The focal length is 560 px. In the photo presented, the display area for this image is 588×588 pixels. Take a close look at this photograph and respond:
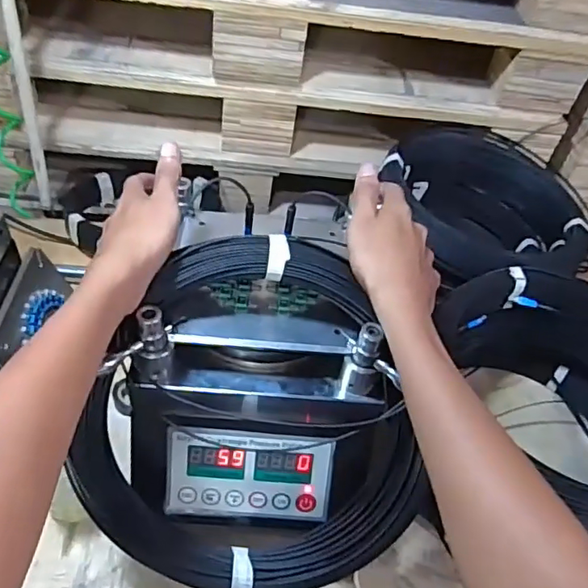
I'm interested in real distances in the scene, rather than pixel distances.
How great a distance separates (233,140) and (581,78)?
1.823ft

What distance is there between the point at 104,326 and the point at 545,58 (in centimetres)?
83.7

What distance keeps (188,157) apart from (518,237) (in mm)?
577

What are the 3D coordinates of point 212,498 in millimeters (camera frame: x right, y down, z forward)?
(-78, 194, 503)

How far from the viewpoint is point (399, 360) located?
39.1cm

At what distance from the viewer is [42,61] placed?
89.6 centimetres

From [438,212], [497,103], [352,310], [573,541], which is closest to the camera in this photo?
[573,541]

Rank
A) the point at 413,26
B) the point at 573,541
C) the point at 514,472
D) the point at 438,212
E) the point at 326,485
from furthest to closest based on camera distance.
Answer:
1. the point at 438,212
2. the point at 413,26
3. the point at 326,485
4. the point at 514,472
5. the point at 573,541

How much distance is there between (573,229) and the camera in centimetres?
83.2

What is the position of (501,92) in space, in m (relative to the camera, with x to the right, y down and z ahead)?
(0.336, -0.323, 0.962)

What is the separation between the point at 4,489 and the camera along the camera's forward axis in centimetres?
26.0

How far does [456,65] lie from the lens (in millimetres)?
1005

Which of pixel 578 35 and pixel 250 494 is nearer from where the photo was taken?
pixel 250 494

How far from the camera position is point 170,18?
1003 millimetres

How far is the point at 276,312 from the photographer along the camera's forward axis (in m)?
0.48

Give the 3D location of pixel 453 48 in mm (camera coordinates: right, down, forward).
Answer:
(265, -404, 991)

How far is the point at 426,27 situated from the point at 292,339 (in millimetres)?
590

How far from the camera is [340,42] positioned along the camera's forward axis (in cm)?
102.3

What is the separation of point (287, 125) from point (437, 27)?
26.5cm

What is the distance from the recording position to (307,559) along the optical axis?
46.6 centimetres

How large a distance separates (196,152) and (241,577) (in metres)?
0.73

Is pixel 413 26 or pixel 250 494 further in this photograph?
pixel 413 26
